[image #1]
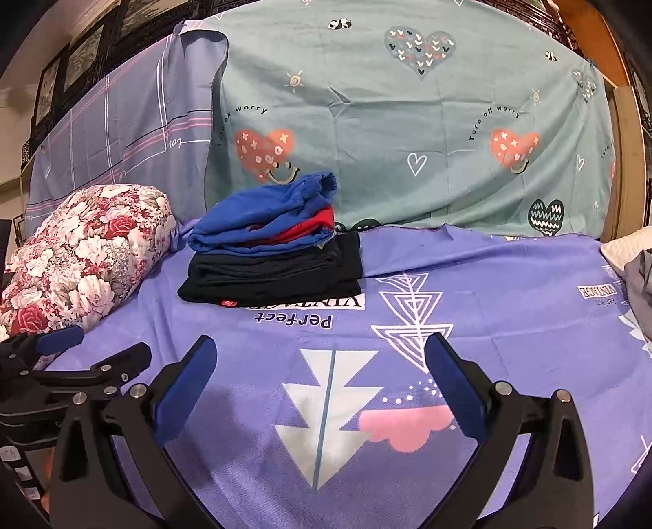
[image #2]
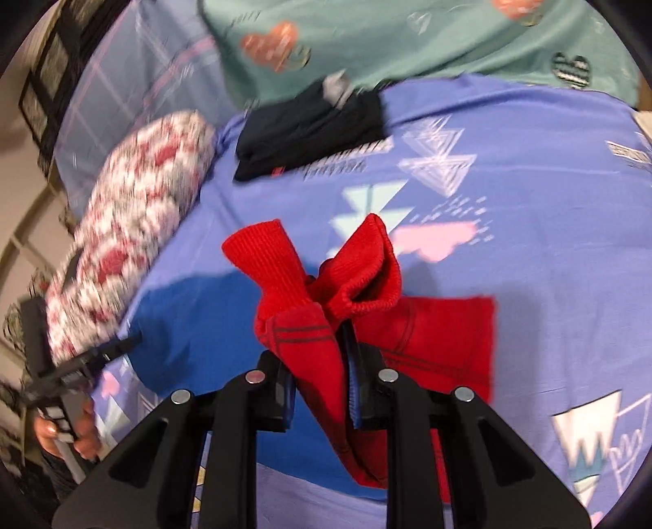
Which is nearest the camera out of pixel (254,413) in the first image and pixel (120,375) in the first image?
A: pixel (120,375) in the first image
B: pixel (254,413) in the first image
A
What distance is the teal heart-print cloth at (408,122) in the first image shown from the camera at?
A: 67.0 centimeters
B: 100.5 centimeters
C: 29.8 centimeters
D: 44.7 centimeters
D
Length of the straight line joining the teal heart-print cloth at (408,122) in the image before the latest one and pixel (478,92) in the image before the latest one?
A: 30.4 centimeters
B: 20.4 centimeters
B
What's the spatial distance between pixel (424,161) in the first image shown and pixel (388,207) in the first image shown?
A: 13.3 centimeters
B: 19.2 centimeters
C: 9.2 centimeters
A
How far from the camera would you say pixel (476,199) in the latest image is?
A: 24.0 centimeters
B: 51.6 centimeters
A
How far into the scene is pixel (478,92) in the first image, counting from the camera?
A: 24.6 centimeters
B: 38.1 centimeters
B
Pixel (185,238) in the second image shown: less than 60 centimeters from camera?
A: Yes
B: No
A
